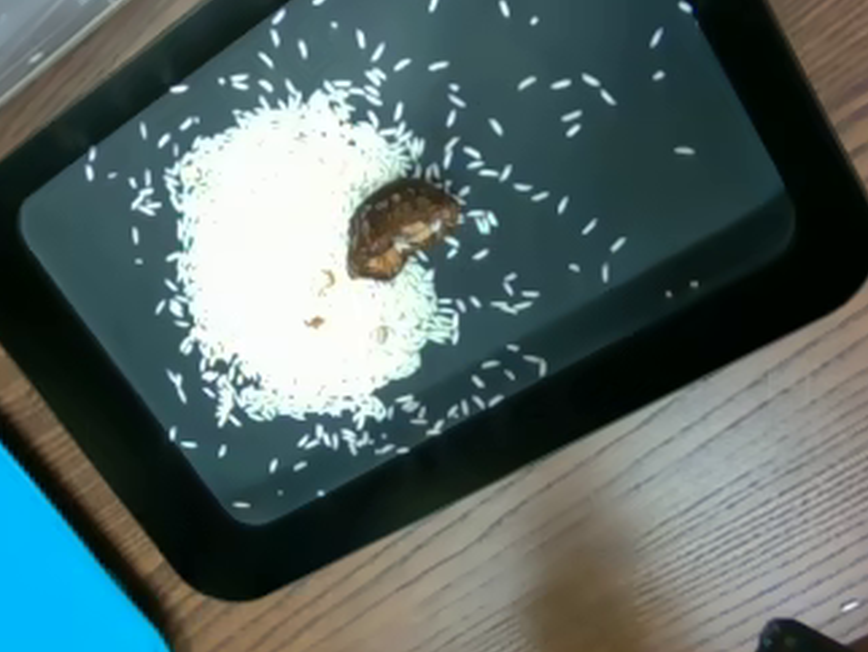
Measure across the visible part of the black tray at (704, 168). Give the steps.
Actual size ≈ 28.1 cm
Edge pixels: (30, 379), (767, 8)
Size in pixels = √((767 - 30)² + (379 - 8)²) = 825 px
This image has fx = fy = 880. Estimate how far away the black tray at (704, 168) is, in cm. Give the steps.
Distance from the camera = focal length × actual size / size in pixels = 880 × 28.1 / 825 = 30.0 cm
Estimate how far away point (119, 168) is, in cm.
32.9
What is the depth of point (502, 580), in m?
0.366
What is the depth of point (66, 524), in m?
0.376
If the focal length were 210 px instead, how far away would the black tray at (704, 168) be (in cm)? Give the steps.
Distance from the camera = focal length × actual size / size in pixels = 210 × 28.1 / 825 = 7.2 cm
